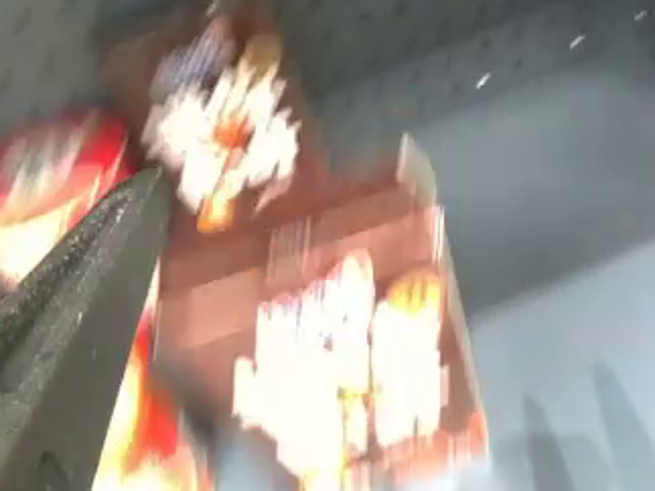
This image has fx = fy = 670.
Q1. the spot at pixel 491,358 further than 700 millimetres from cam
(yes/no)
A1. no

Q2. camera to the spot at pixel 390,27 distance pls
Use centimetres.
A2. Its depth is about 40.1 centimetres.

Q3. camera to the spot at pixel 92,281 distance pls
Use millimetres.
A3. I'd estimate 91 millimetres.

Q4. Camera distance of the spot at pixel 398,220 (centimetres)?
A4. 21.0 centimetres, roughly.

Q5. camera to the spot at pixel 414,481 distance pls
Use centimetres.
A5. Somewhere near 29.2 centimetres.

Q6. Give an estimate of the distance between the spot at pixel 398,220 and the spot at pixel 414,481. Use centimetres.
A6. I'd say 14.1 centimetres.

